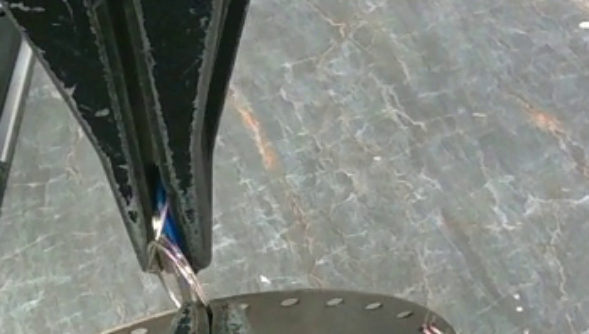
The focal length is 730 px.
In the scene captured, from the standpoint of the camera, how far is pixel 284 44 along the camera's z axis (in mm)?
517

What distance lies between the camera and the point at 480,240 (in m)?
0.408

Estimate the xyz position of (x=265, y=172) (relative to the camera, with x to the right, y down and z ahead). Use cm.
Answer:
(-1.8, 0.4, 44.3)

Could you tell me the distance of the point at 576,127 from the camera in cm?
46.0

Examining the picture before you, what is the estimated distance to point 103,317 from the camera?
38.0cm

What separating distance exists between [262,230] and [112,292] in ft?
0.300

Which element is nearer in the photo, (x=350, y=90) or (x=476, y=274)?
(x=476, y=274)

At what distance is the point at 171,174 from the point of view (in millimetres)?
152

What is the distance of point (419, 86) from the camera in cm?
48.5

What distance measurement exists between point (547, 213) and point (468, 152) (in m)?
0.059

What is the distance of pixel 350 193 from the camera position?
1.414 feet

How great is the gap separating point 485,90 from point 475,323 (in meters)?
0.168

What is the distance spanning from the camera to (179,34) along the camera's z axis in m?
0.130

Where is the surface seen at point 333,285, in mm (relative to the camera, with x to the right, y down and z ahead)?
(20, 64, 390)

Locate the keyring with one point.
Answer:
(181, 272)

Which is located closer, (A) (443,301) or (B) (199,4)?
(B) (199,4)

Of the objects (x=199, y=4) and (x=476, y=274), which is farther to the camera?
(x=476, y=274)

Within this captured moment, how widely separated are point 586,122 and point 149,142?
375mm
